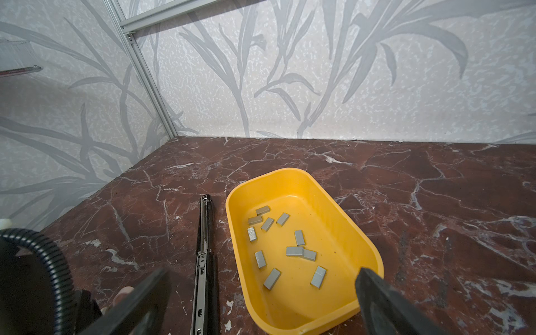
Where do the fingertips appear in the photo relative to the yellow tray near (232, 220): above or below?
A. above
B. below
B
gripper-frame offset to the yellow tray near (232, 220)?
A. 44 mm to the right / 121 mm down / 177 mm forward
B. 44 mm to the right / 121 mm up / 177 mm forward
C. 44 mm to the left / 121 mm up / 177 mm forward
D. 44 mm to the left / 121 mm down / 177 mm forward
D
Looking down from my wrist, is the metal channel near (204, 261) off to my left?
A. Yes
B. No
A
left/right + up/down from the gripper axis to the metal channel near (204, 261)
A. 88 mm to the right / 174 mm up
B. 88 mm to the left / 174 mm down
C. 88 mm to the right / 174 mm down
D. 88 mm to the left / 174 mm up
B
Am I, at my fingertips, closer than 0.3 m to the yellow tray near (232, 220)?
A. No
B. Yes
B
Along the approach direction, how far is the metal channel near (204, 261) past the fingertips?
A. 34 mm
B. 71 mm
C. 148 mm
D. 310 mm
C
